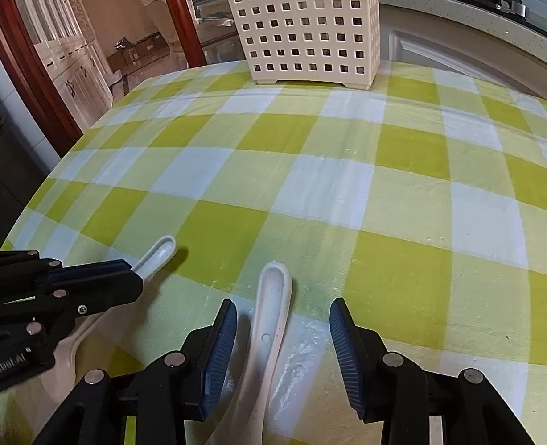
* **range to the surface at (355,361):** 7.7 centimeters
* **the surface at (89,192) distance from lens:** 24.7 centimeters
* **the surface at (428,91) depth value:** 23.9 centimeters
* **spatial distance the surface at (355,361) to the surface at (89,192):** 29.2 centimeters
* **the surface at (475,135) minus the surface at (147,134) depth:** -10.2 centimeters
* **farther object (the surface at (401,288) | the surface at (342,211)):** the surface at (342,211)
